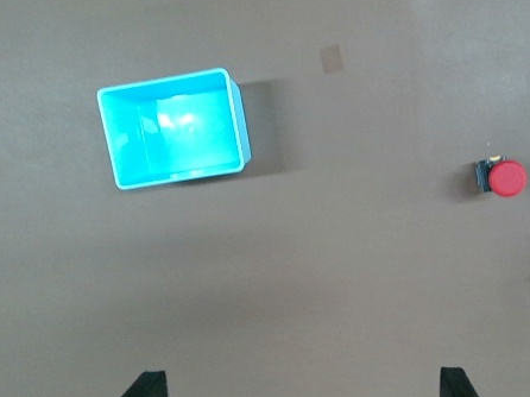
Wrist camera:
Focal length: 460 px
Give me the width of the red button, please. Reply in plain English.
Maybe 0.039 meters.
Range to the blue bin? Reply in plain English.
The blue bin sits about 0.562 meters away.
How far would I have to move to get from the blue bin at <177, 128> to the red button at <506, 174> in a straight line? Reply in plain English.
Approximately 0.385 meters.
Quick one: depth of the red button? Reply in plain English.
I'd estimate 0.475 meters.
